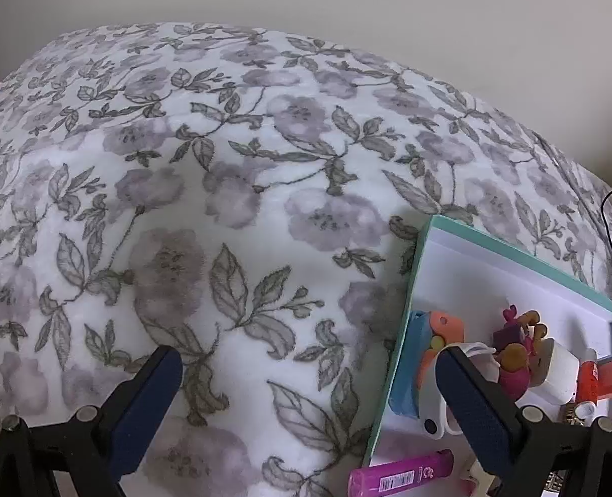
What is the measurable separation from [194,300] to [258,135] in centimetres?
16.1

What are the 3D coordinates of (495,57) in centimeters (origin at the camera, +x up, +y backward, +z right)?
(27.6, -31.6, 26.7)

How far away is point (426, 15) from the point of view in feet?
1.023

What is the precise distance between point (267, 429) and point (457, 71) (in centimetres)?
48.4

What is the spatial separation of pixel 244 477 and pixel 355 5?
1.743ft

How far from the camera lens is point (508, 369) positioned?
0.153 m

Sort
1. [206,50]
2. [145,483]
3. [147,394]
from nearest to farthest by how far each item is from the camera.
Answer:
1. [147,394]
2. [145,483]
3. [206,50]

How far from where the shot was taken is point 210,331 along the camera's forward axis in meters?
0.187

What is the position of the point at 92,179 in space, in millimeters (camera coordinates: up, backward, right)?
(67, -233, -198)

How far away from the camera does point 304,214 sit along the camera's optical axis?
23.6cm

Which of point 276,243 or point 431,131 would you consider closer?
point 276,243

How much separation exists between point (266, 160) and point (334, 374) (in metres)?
0.178

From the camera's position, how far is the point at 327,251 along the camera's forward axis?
22.3 cm

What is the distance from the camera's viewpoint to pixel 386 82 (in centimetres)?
34.3

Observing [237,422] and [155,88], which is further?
[155,88]

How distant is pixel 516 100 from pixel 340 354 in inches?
17.65

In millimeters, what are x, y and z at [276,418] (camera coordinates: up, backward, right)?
(-103, -167, -18)

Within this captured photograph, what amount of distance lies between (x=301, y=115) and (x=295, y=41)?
18.7cm

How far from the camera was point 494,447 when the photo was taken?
0.198 feet

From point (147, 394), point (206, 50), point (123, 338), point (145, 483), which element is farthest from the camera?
point (206, 50)

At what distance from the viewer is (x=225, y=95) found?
0.297 meters

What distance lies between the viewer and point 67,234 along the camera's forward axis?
0.676 ft

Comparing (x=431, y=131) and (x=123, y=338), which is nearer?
(x=123, y=338)
